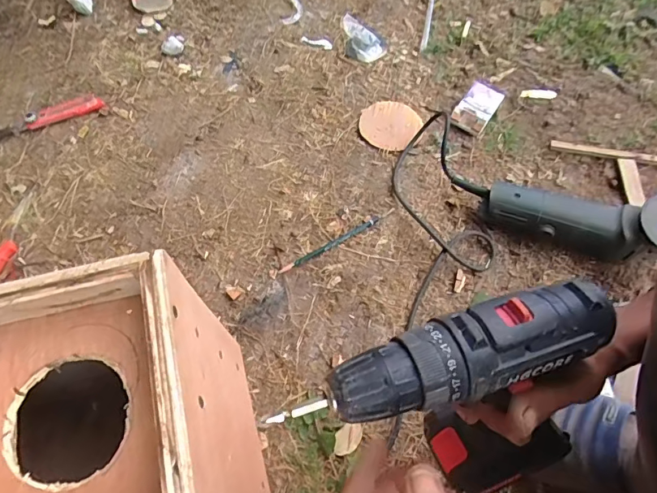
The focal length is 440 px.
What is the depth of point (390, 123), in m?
0.728
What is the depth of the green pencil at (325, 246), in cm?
61.8
